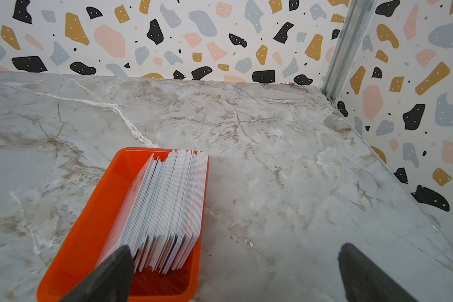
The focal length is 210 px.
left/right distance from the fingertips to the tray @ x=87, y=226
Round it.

Left 11 cm

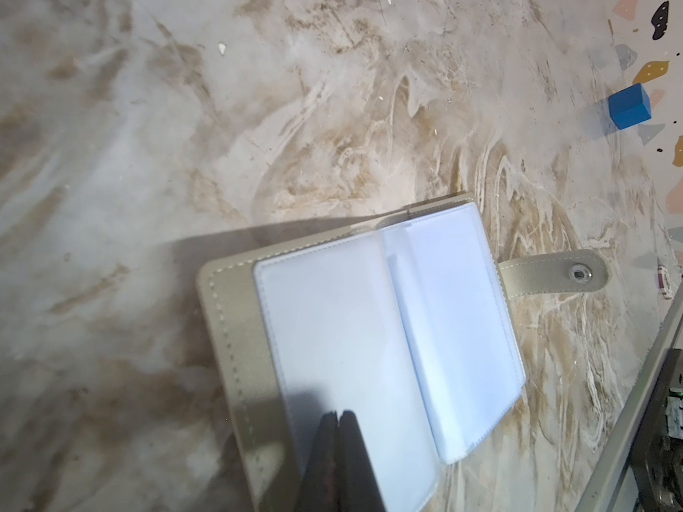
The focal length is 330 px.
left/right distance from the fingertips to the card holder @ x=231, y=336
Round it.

Left 3 cm

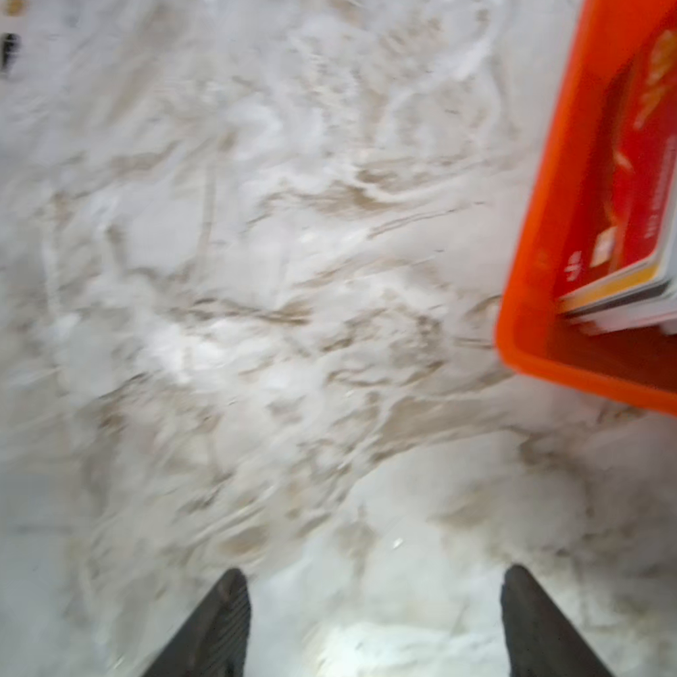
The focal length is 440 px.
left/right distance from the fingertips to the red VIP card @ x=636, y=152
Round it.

Right 8 cm

